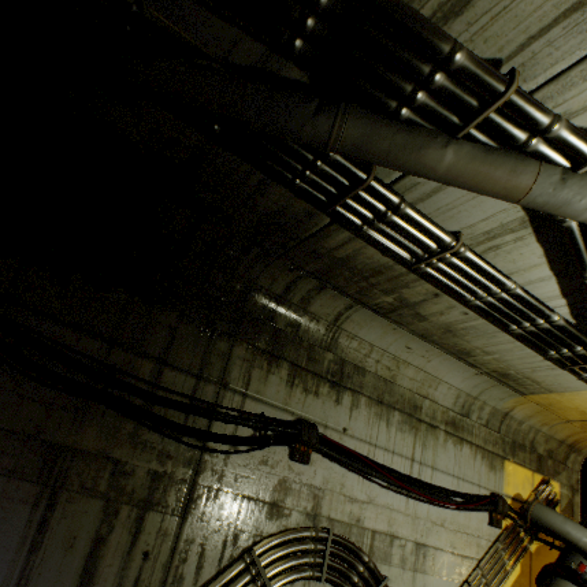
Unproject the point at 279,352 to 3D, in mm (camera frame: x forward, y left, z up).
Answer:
(4166, 143, -585)

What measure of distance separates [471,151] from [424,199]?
0.64 meters

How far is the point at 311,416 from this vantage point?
4.16 m

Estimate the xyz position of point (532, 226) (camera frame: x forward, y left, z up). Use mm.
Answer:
(3010, -1506, 398)

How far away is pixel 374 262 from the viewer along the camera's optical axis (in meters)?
3.70

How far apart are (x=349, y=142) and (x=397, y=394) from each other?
332 cm

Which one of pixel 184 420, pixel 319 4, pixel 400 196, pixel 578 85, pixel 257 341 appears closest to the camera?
pixel 319 4

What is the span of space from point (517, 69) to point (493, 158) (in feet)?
1.21

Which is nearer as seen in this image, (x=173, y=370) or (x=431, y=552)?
(x=173, y=370)

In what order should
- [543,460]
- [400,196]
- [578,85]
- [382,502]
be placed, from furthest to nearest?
[543,460] → [382,502] → [400,196] → [578,85]

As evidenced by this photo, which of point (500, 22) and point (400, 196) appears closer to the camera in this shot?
point (500, 22)

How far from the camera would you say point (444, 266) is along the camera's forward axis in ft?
11.2

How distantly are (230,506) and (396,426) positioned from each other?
214cm

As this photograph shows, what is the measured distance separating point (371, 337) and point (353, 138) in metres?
2.74

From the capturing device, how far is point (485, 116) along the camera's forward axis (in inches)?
87.6

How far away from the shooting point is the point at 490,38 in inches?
82.6

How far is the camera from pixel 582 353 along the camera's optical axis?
4.09m

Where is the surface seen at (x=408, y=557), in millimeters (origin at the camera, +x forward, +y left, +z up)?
(4364, -1190, -2761)

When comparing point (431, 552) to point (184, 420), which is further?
point (431, 552)

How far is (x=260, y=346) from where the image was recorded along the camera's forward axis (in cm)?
406

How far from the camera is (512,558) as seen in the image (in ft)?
17.1

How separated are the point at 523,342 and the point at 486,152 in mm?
2648

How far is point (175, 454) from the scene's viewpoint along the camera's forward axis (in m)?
3.30
